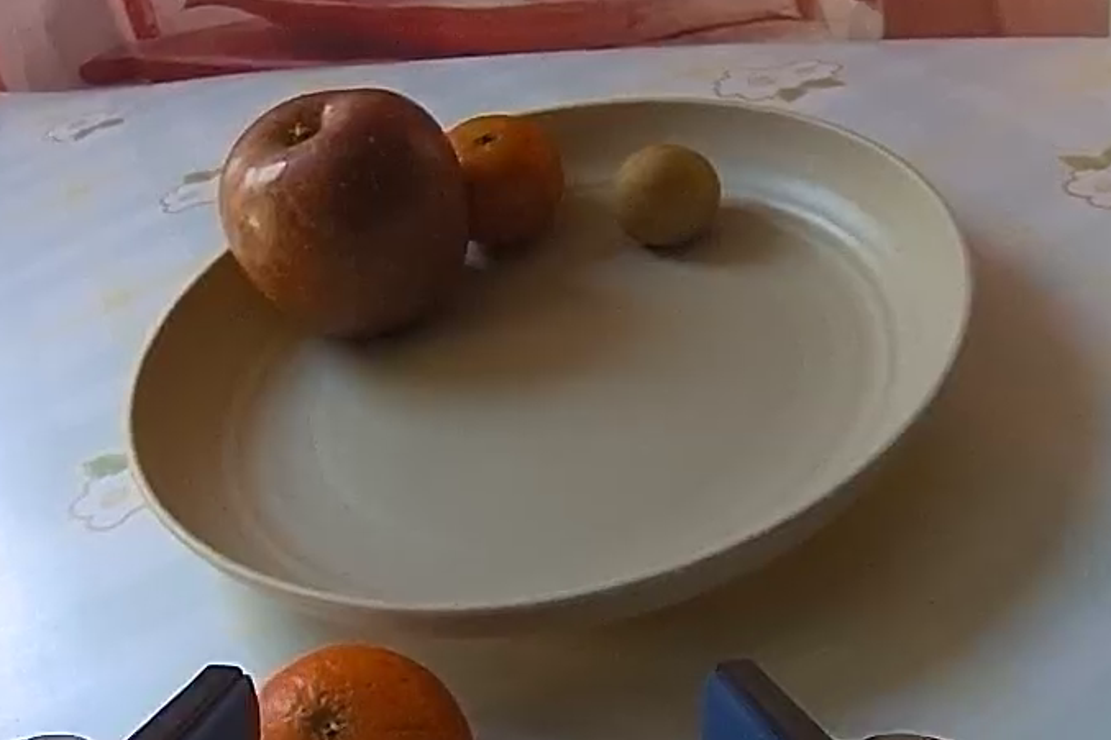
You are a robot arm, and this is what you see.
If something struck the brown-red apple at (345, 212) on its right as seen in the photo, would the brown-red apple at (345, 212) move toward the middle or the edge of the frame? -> the edge
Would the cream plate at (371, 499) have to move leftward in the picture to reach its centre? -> no
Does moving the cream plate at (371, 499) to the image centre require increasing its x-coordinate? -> yes
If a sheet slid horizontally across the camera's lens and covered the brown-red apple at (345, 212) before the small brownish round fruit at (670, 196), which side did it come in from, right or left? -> left
